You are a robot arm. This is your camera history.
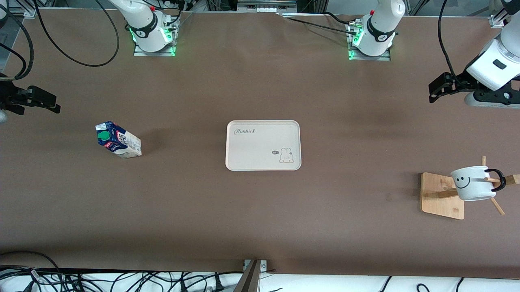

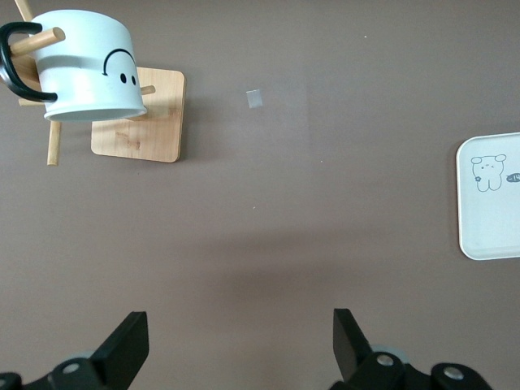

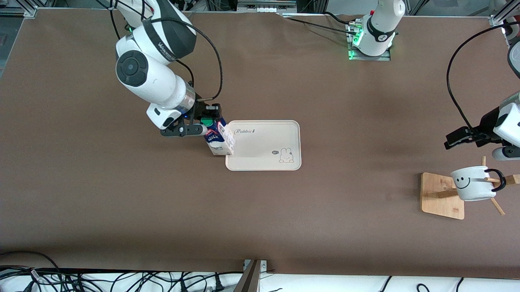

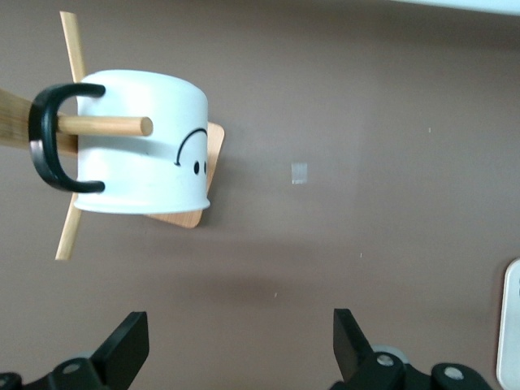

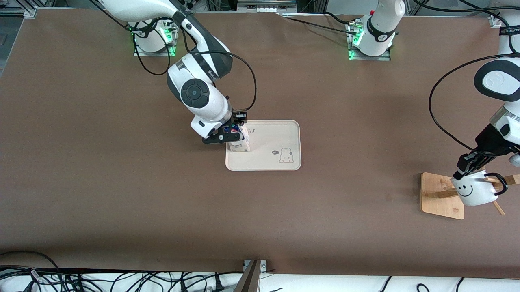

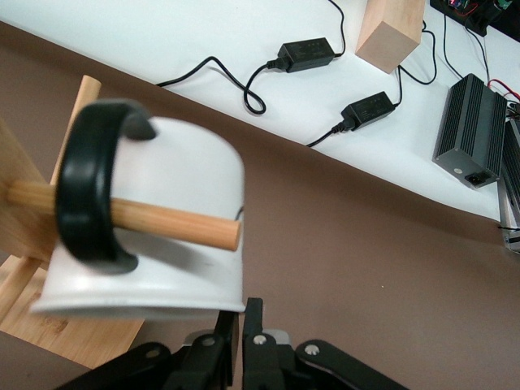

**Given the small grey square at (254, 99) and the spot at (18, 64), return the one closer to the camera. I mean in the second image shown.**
the spot at (18, 64)

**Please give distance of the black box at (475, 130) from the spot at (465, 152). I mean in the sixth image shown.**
about 7.8 cm

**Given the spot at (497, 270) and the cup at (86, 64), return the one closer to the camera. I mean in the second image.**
the cup at (86, 64)

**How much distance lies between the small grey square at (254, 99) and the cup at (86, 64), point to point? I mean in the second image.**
about 31.4 cm

